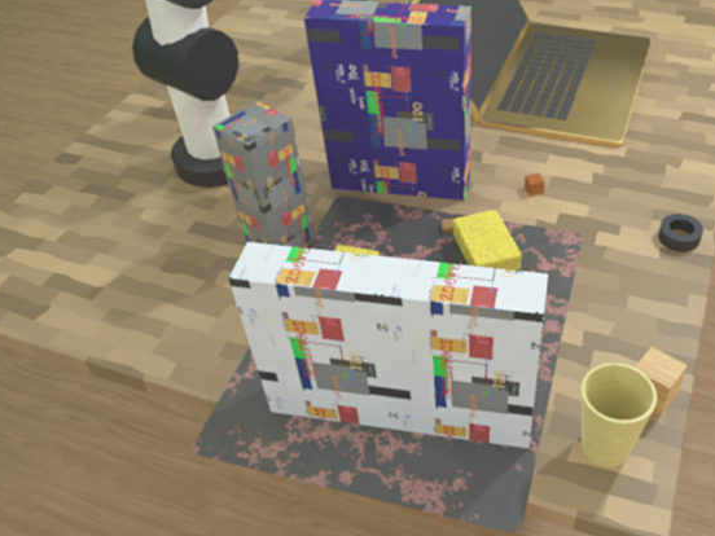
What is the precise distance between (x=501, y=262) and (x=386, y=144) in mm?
232

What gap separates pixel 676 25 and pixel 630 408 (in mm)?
911

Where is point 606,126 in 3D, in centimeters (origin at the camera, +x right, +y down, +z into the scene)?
(38.1, -21.7, 112.1)

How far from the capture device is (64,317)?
37.94 inches

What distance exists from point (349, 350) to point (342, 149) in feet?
1.325

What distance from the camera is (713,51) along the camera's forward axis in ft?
4.164

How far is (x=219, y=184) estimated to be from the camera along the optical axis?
111.6cm

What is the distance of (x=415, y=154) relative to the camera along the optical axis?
101.2 centimetres

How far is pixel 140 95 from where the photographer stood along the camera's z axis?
1328mm

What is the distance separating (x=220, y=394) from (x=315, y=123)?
0.528 metres

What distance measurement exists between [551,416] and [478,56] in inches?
25.66

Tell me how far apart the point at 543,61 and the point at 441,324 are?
777mm

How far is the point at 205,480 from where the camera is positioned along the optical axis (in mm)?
1602

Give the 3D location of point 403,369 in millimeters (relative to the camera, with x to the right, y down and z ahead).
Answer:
(44, 97, 714)

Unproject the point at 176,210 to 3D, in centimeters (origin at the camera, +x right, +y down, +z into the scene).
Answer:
(-25.3, -8.1, 109.4)

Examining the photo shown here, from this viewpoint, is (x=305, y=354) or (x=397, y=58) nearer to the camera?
(x=305, y=354)

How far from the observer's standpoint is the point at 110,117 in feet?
4.218

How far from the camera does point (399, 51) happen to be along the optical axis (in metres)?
0.909

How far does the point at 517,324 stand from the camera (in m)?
0.629
